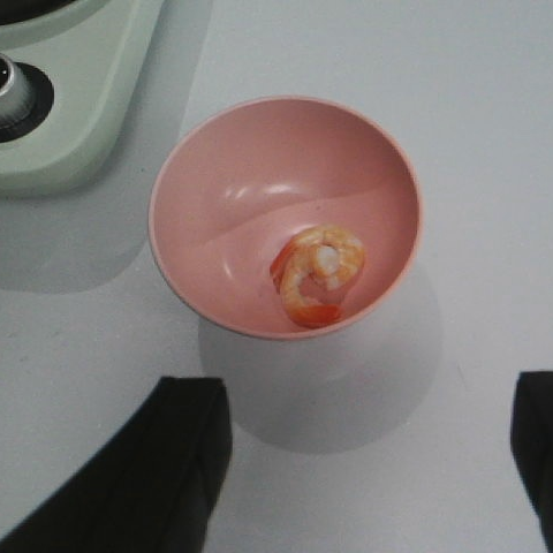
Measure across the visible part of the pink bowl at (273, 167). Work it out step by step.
Actual size ≈ 13.4 cm
Edges: (149, 218), (421, 218)
Apparent size = 421 - 149 = 272 px
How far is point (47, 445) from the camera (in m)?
0.29
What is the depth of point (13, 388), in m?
0.30
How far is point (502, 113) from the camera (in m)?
0.38
